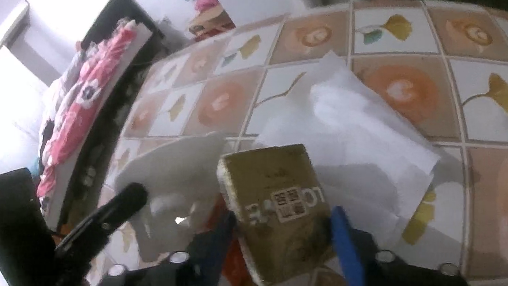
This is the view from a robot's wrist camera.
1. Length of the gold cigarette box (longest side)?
about 6.8 cm
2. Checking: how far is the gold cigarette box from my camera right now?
about 10.6 cm
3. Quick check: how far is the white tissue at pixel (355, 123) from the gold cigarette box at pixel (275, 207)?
about 8.3 cm
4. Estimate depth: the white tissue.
about 14.8 cm
